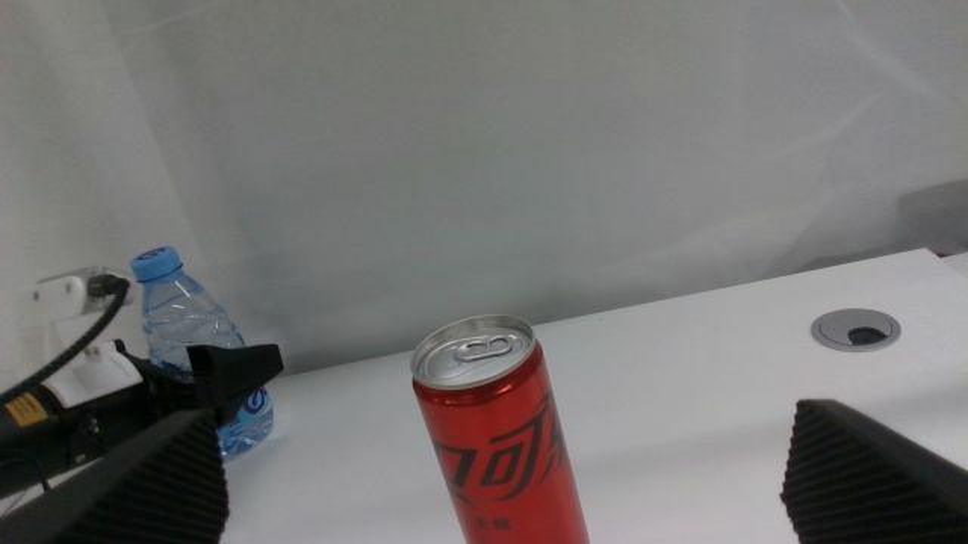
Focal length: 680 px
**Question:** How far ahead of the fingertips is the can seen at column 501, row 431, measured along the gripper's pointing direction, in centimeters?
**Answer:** Roughly 12.4 cm.

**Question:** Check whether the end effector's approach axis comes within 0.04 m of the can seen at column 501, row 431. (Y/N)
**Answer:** N.

